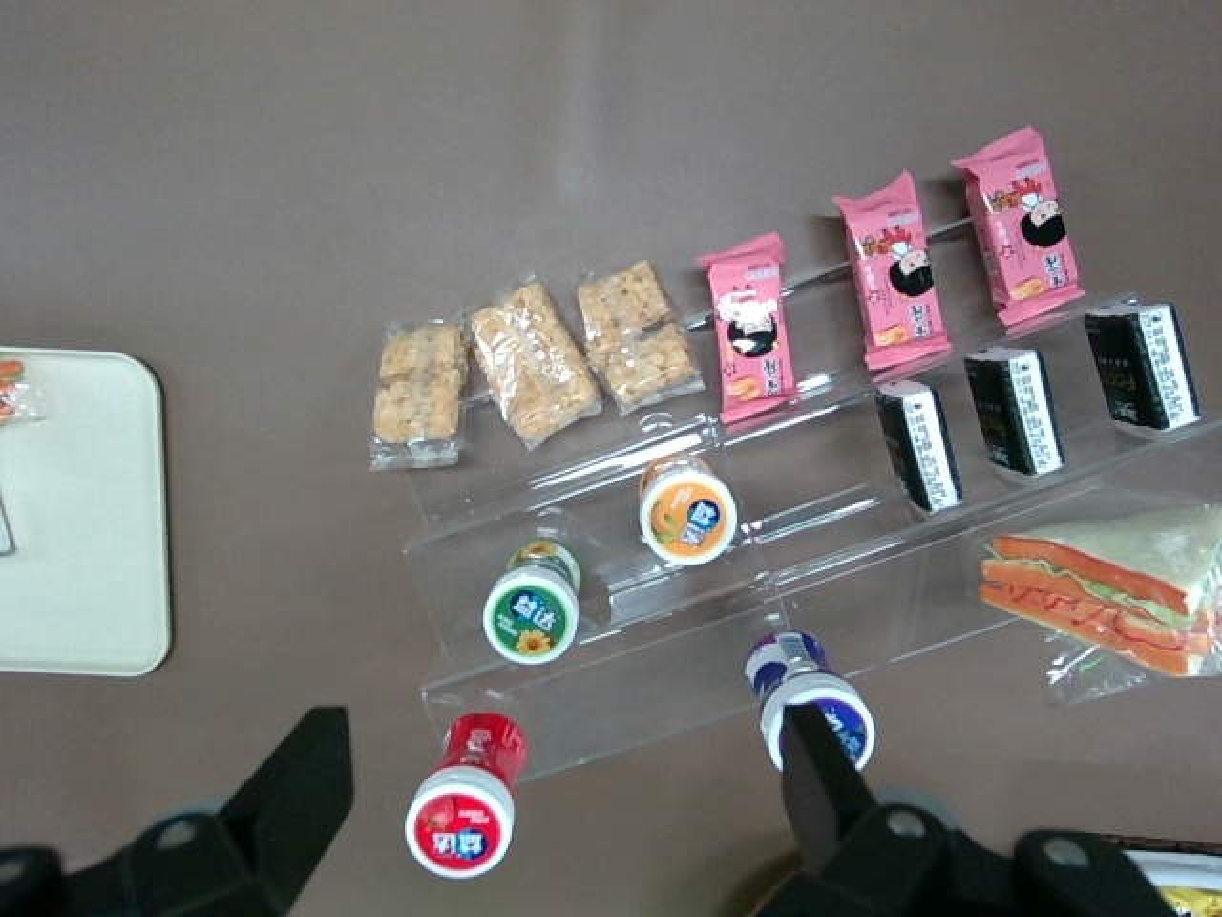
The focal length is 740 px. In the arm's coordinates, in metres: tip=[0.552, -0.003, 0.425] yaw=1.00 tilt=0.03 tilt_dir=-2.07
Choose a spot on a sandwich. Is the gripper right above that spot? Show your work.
Sandwich: pixel (1131, 583)
Spot straight below the gripper: (625, 456)
Gap right in the image ≈ 0.261 m
Gap up in the image ≈ -0.042 m
Image right, in the arm's axes = (cos(yaw), sin(yaw)) = (cos(1.00), sin(1.00)) = (0.540, 0.841)
Image up, in the arm's axes = (-sin(yaw), cos(yaw)) = (-0.841, 0.540)
Move = gap right × image right + gap up × image up = 0.261 × (0.540, 0.841) + (-0.042) × (-0.841, 0.540) = (0.176, 0.197) m
Goal = tip + move = (0.552, -0.003) + (0.176, 0.197) = (0.728, 0.194) m
Length of the move = √(0.176² + 0.197²) = 0.264 m
Lined up (within 0.02 m)? 0.264 ≥ 0.02, so no
